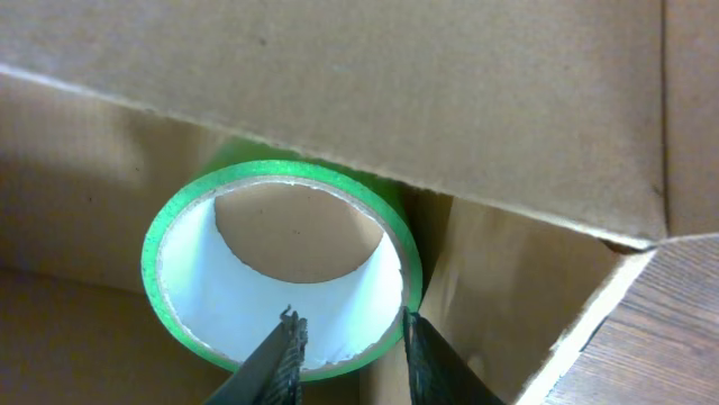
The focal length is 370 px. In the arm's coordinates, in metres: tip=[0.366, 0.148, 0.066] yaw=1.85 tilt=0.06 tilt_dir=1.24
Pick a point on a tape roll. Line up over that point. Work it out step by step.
Tape roll: pixel (196, 308)
Spot straight below the gripper: (349, 224)
Offset right in the picture ≈ -0.053 m
Offset up in the picture ≈ -0.016 m
Picture right, in the arm's axes = (cos(yaw), sin(yaw)) = (cos(1.85), sin(1.85)) = (-0.276, 0.961)
Picture up, in the arm's axes = (-sin(yaw), cos(yaw)) = (-0.961, -0.276)
Move = offset right · picture right + offset up · picture up = -0.053 · (-0.276, 0.961) + (-0.016) · (-0.961, -0.276) = (0.030, -0.047) m
New position = tip + move = (0.366, 0.148) + (0.030, -0.047) = (0.396, 0.101) m
Distance to move = √(0.030² + (-0.047)²) = 0.056 m
Lined up already (within 0.02 m)? 0.056 ≥ 0.02, so no
